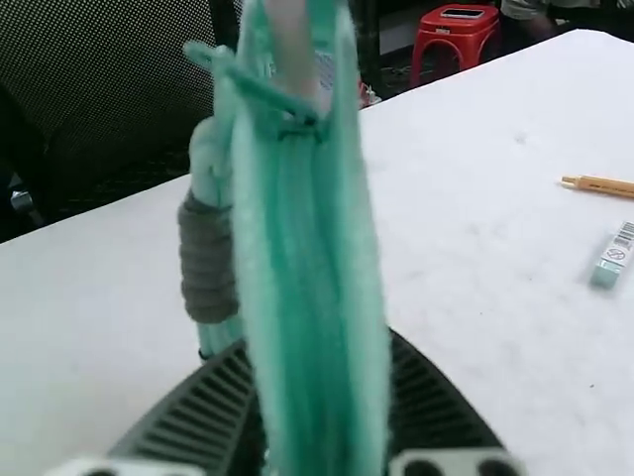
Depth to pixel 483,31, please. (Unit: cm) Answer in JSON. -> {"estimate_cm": 136.5}
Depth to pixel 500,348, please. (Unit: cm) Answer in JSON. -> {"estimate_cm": 26.4}
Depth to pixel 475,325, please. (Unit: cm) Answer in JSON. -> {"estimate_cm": 27.9}
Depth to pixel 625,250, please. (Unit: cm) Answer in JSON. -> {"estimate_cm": 28.9}
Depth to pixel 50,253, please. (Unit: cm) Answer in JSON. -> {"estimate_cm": 40.5}
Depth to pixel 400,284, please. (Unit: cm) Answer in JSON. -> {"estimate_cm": 31.5}
